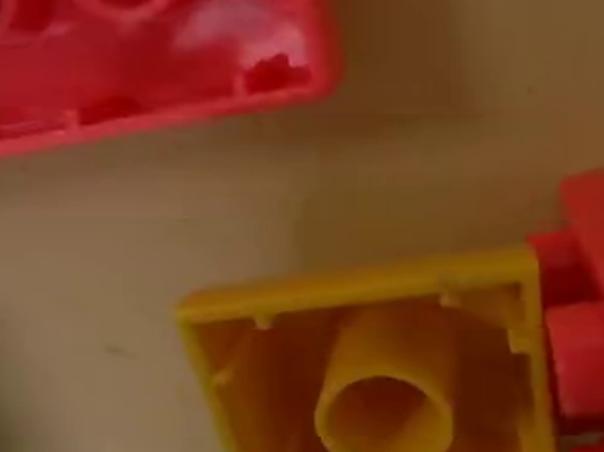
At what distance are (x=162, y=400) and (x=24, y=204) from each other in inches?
1.23

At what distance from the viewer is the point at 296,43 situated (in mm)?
67

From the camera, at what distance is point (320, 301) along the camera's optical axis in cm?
6.1

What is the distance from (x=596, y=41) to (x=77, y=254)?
66mm

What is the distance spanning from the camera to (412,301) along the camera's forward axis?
6.4 cm

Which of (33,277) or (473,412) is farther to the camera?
(33,277)

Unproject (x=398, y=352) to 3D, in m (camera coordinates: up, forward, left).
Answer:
(-0.012, 0.060, -0.009)

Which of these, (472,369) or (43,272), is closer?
(472,369)

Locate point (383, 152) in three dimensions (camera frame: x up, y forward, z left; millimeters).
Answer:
(8, 75, -9)

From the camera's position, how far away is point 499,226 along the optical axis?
2.96 inches

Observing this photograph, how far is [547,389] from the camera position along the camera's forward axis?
57 mm

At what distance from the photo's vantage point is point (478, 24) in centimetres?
6.8

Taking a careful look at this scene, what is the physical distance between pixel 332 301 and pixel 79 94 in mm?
36

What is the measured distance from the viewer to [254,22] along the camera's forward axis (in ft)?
0.223

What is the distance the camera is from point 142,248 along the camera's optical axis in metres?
0.087

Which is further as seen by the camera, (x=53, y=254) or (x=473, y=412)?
(x=53, y=254)

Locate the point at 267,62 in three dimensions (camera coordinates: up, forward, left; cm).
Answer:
(1.6, 6.7, 0.3)

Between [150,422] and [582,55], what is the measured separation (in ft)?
0.246

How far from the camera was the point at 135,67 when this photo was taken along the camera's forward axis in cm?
7.2

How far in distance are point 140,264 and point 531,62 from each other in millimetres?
53
